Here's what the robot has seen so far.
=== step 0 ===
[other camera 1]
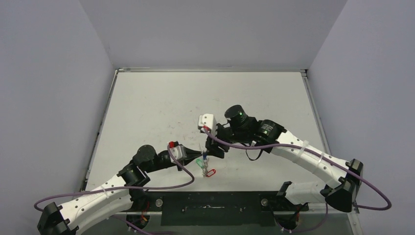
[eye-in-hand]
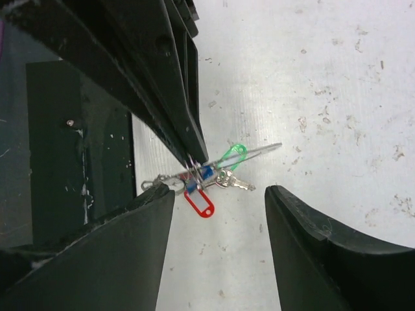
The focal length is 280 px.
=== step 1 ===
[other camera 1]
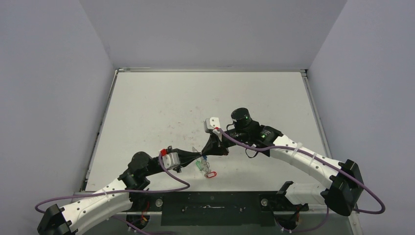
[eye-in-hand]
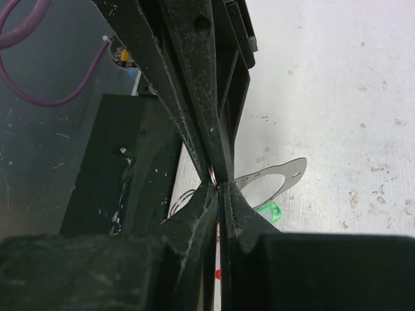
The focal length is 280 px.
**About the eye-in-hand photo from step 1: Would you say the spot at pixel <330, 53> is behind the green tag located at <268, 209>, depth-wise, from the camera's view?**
Yes.

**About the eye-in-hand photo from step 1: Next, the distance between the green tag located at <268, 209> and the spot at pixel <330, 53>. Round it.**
That's roughly 10 in.

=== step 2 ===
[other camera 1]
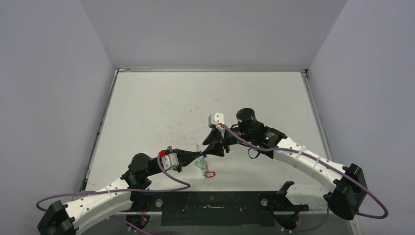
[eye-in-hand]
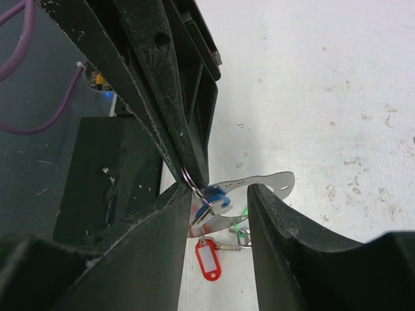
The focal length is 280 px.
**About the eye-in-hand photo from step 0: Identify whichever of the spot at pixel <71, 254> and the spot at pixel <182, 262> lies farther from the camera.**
I think the spot at pixel <182, 262>.

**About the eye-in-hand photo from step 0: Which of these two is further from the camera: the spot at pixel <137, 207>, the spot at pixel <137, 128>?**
Farther: the spot at pixel <137, 128>

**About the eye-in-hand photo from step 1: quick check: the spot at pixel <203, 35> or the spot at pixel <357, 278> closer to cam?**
Pretty sure it's the spot at pixel <357, 278>.

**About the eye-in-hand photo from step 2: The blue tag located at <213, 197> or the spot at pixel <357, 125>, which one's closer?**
The blue tag located at <213, 197> is closer.

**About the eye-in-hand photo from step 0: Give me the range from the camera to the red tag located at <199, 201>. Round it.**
Roughly 15 in.

